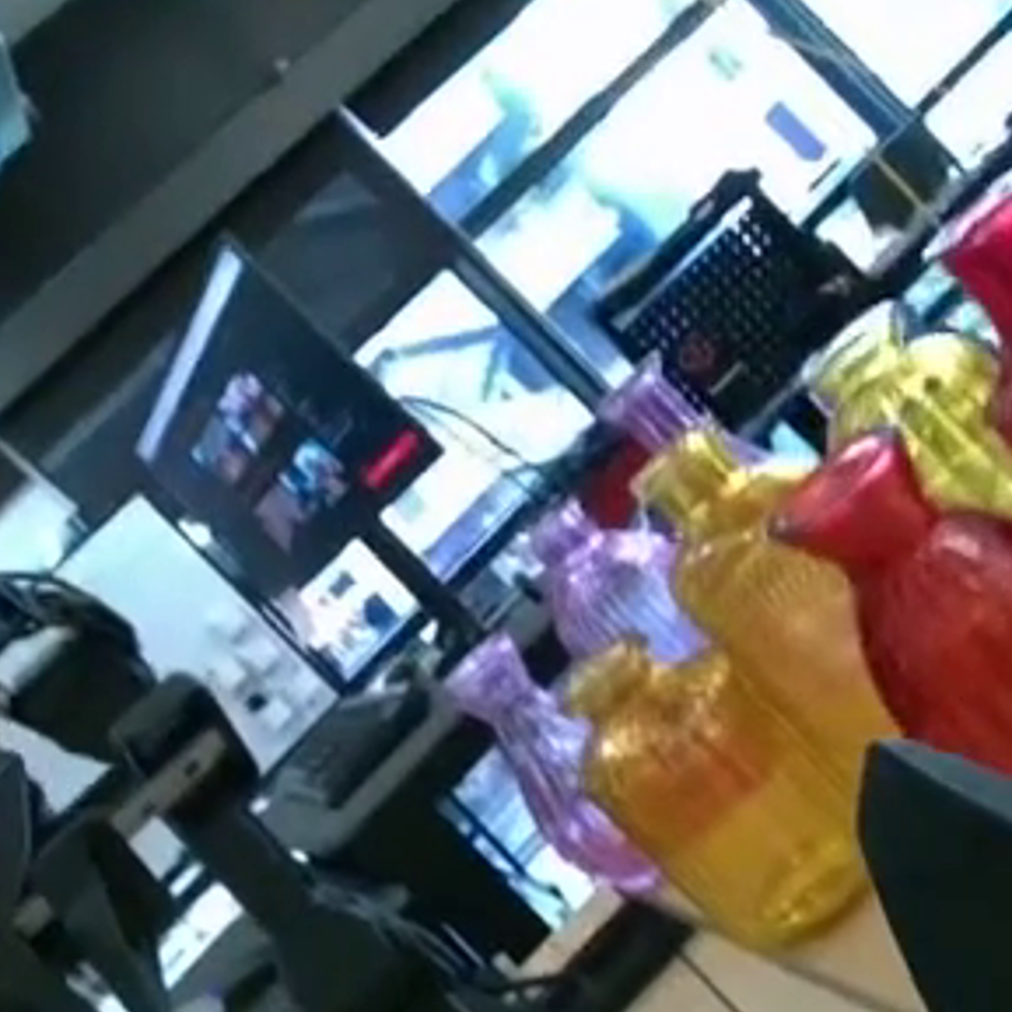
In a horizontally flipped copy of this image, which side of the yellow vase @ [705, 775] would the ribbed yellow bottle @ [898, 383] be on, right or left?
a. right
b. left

b. left

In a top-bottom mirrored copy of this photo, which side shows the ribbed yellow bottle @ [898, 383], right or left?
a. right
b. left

a. right

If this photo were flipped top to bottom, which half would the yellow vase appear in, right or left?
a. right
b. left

a. right

